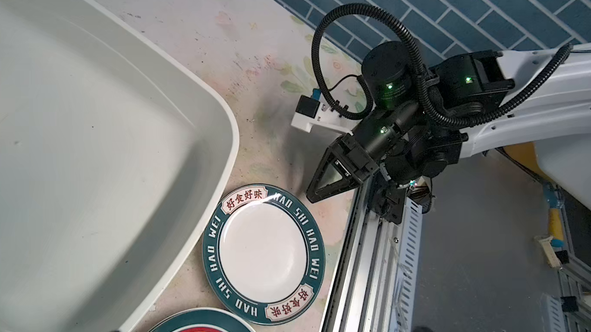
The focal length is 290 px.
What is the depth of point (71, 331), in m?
0.289
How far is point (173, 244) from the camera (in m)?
0.332
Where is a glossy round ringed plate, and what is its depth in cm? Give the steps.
Position in the image: (264, 253)
Opposite edges: (206, 273), (320, 235)
Apparent span = √((320 - 206)² + (273 - 235)²) = 120 px
Actual span ≈ 17.7 cm
Depth = focal length × actual span / apparent span = 290 × 17.7 / 120 = 42.8 cm
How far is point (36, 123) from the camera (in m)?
0.359
